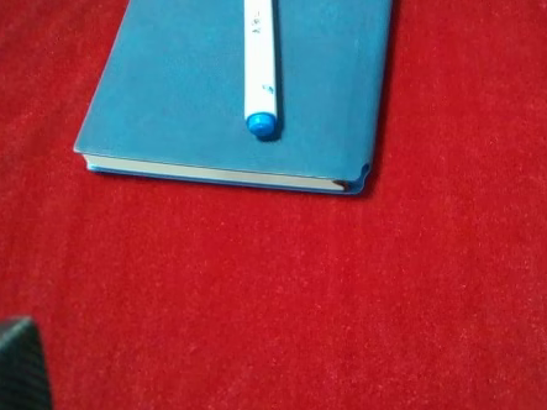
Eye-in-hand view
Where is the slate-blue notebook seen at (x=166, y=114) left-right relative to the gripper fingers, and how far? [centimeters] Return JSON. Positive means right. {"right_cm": -8.7}
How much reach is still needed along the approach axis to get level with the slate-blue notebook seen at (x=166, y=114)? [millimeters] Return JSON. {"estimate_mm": 274}
